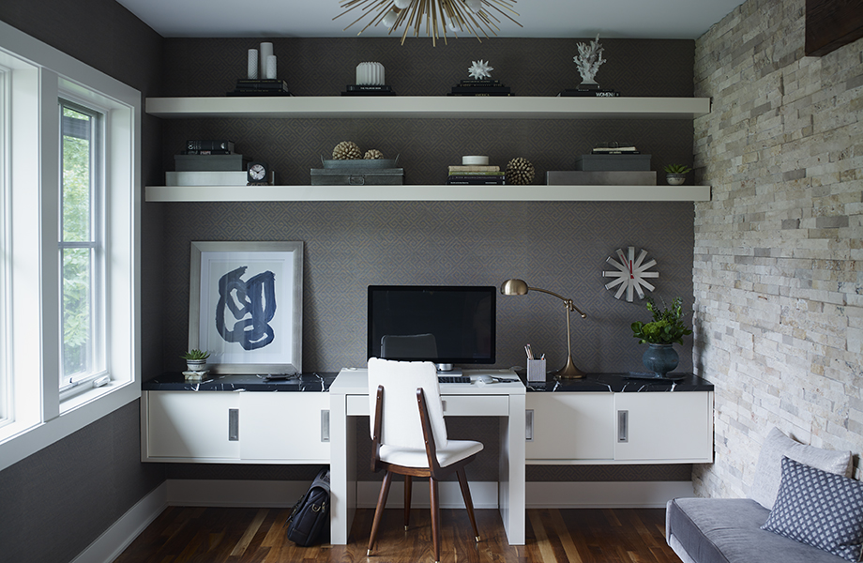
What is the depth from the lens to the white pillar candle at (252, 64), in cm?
354.5
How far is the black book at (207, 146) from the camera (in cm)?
351.8
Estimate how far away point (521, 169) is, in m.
3.52
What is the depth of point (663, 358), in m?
3.45
